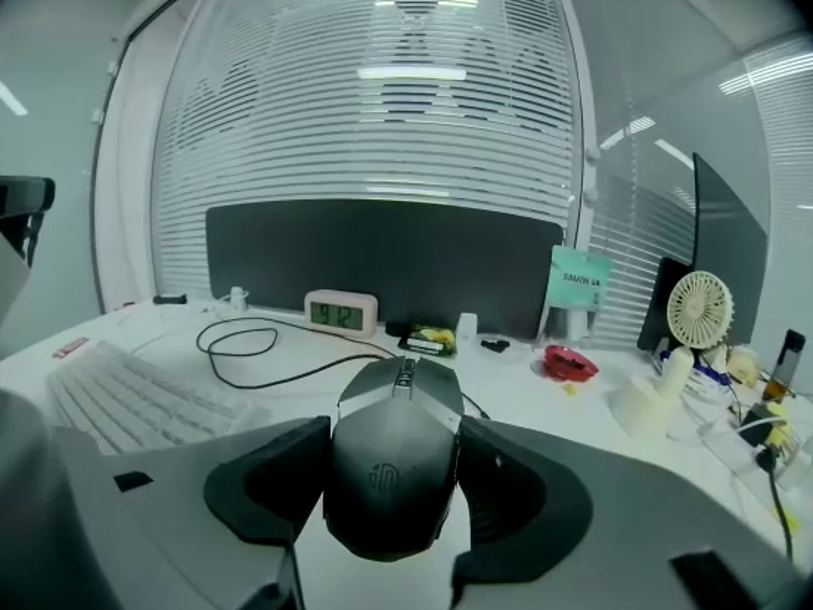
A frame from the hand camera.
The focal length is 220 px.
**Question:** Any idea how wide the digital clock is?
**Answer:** 3.1 inches

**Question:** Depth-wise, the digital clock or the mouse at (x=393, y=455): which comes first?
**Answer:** The mouse

